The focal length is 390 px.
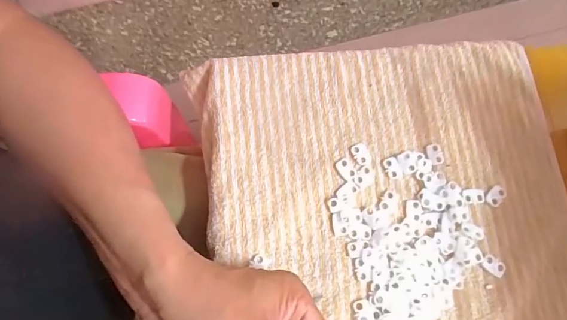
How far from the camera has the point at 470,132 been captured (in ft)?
1.139

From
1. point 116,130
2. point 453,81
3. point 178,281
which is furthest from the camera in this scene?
point 453,81

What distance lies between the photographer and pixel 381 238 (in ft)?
1.033

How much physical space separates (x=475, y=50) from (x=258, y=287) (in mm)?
293

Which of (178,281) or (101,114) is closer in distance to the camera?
(178,281)

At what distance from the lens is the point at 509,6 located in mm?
998

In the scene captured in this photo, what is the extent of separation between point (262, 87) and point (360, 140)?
0.098 meters

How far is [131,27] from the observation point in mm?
913

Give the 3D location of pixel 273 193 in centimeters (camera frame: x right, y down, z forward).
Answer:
(-0.9, 2.8, 32.7)

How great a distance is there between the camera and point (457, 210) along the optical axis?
0.324 meters

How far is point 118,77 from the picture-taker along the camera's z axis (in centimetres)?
34.9

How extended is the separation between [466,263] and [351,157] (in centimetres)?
12.3

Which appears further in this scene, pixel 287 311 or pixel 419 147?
pixel 419 147

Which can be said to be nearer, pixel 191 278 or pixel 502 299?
pixel 191 278

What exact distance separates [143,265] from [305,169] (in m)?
0.151

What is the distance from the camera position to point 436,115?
35.2 cm

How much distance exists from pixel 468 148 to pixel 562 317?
14.9 centimetres

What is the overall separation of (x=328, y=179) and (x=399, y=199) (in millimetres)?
61

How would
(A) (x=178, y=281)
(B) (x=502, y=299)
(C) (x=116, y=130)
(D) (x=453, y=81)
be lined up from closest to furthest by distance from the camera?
(A) (x=178, y=281), (C) (x=116, y=130), (B) (x=502, y=299), (D) (x=453, y=81)

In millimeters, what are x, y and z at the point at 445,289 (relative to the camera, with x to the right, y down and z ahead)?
(125, 100, 306)

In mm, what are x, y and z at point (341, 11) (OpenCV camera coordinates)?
(144, -366, 973)

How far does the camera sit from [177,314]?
228 mm

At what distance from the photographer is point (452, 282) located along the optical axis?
0.308 meters
